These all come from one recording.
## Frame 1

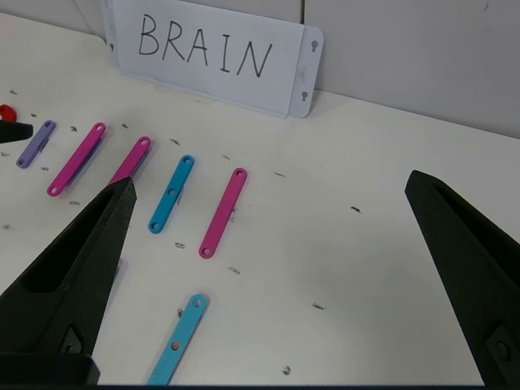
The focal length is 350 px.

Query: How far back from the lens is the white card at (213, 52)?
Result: About 20 in.
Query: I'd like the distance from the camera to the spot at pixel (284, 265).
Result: About 16 in.
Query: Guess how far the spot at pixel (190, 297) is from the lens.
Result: About 16 in.
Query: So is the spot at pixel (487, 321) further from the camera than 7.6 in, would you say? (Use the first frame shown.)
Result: No.
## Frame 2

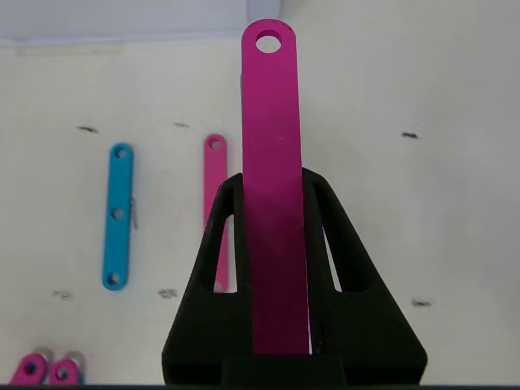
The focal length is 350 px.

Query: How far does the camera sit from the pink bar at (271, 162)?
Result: About 5 in.
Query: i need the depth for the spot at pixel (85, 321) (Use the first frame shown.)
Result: About 4 in.
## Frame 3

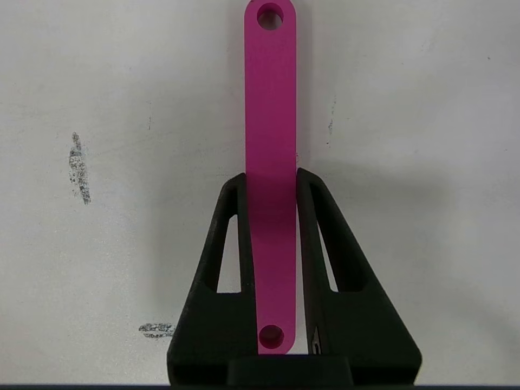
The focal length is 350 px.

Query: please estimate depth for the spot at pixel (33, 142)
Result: About 5 in.
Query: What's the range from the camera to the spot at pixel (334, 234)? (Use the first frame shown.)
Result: About 17 in.
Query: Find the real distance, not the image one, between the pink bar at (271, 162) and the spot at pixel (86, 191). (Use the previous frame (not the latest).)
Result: About 9 in.
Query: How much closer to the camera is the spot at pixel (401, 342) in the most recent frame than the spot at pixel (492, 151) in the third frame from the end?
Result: 15 in.
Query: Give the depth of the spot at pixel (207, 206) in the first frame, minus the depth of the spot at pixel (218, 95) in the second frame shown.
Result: 6 in.
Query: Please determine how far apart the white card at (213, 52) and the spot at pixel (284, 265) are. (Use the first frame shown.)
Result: About 12 in.
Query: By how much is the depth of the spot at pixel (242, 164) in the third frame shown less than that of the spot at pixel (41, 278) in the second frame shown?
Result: 5 in.
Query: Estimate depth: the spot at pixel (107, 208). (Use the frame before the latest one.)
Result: About 11 in.
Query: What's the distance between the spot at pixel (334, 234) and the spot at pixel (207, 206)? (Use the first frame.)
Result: About 6 in.
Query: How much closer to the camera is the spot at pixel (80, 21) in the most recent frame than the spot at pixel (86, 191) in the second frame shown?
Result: 6 in.
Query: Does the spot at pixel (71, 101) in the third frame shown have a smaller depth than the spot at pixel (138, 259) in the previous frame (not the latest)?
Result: Yes.
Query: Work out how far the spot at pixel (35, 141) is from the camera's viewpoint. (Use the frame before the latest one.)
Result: About 12 in.
